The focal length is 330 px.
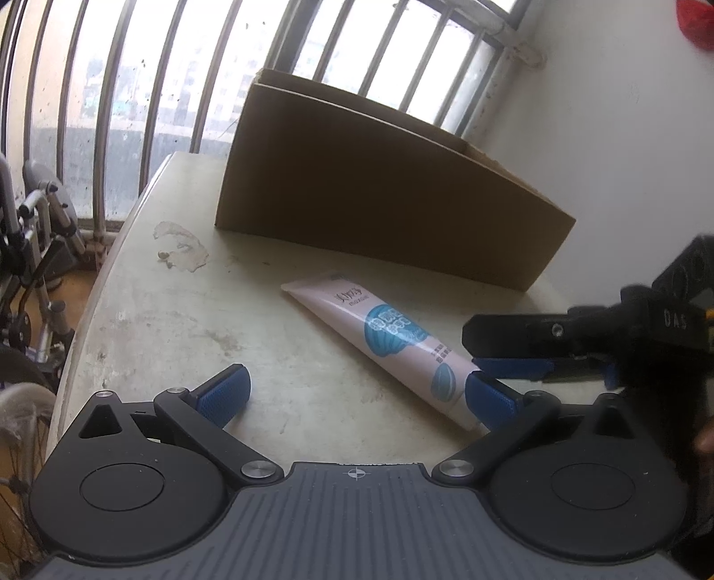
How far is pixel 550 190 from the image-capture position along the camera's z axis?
0.73 metres

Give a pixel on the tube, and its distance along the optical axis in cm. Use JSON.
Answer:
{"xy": [384, 339], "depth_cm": 17.6}

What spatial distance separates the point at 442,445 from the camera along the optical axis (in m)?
0.16

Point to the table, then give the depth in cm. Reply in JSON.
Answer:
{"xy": [188, 321], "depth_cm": 15.8}

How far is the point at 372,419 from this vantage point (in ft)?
0.51

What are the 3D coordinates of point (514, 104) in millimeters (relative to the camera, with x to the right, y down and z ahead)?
(446, -568, 814)

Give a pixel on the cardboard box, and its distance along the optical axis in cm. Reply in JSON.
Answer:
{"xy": [379, 201], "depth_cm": 25.9}

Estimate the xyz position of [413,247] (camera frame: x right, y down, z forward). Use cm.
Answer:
(4.3, -4.2, 30.1)

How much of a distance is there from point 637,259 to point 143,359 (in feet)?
2.65

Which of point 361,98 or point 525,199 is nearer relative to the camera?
point 525,199

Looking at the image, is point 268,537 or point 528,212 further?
point 528,212

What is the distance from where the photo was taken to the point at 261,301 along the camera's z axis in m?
0.19

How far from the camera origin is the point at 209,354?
148 mm

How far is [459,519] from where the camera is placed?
0.151ft

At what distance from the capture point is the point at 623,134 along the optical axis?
53.8cm

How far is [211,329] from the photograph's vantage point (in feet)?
0.53

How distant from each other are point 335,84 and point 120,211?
0.63 metres

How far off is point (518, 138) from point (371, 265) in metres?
0.80

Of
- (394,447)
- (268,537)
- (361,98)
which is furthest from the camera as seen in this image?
(361,98)

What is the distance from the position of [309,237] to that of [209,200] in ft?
0.32
